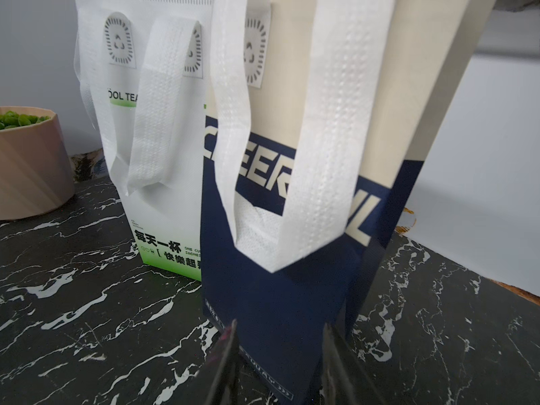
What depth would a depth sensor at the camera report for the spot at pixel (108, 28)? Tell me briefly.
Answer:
Approximately 15.8 cm.
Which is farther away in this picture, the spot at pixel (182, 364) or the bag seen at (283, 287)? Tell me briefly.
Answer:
Looks like the spot at pixel (182, 364).
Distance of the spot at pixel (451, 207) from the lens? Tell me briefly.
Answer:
Close to 33.0 cm.
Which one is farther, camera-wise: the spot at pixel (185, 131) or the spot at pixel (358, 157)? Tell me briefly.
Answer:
I think the spot at pixel (185, 131).
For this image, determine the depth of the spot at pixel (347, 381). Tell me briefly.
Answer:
Roughly 6.5 cm from the viewpoint.
